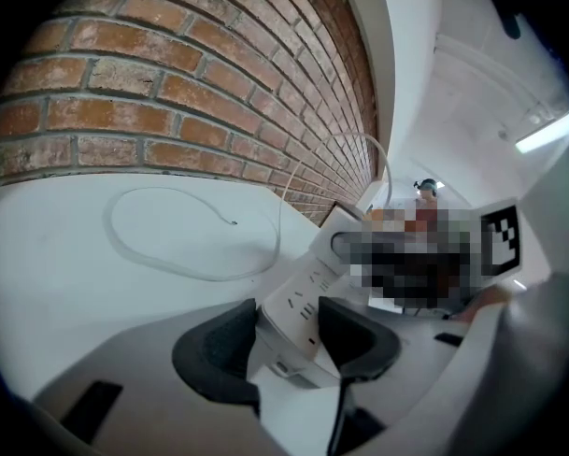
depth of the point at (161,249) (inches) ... 4.5
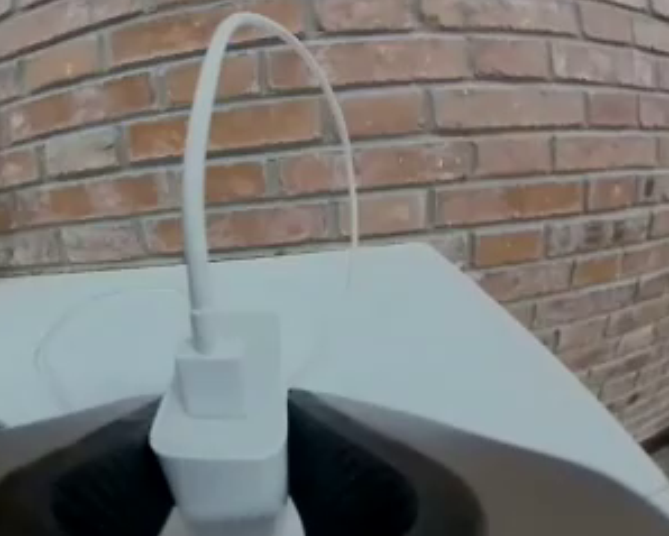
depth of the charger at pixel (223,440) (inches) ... 3.4
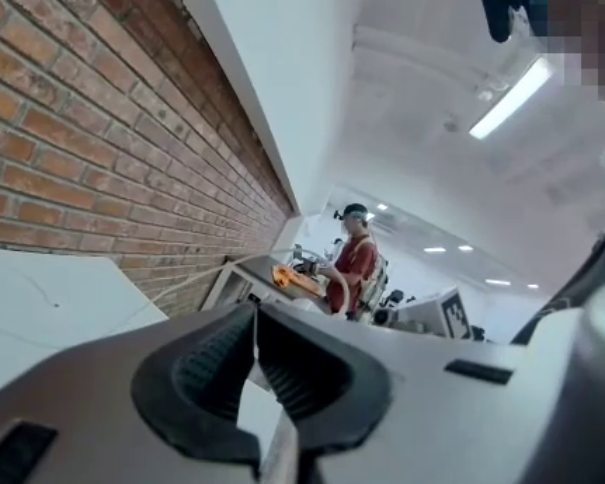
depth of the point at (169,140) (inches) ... 19.6
